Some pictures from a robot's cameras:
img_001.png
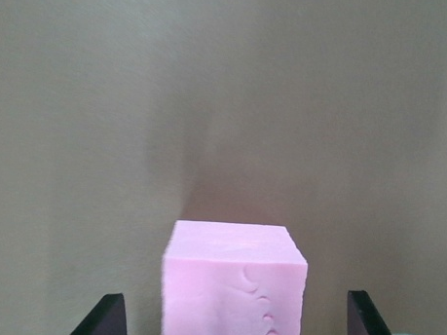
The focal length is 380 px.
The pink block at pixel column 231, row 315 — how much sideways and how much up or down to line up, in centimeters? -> left: 0.1, then down: 0.0
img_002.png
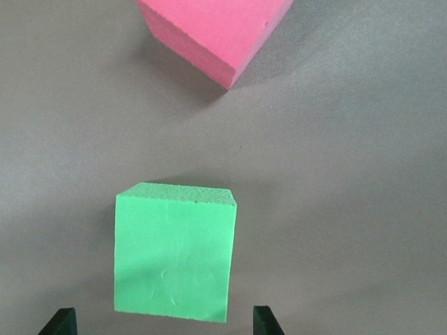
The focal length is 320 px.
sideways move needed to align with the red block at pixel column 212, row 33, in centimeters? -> right: 2.2
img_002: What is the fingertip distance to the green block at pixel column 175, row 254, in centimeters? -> 3.7
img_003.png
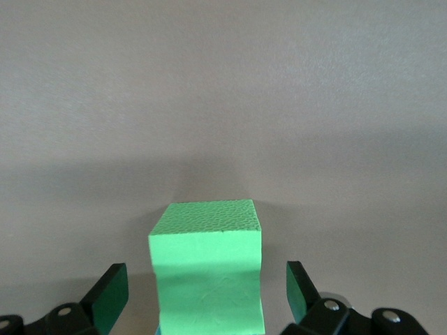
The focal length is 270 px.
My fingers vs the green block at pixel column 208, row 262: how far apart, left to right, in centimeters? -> right: 0.2
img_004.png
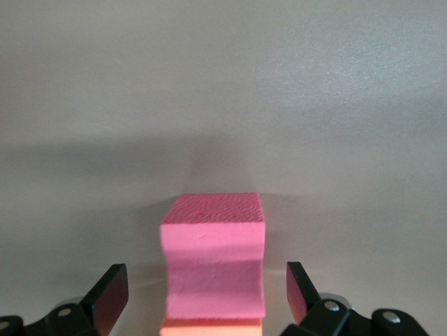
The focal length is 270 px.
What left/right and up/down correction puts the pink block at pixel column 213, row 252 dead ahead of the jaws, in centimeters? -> right: 0.4, then up: 1.5
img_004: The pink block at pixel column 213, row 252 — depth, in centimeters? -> 14.9
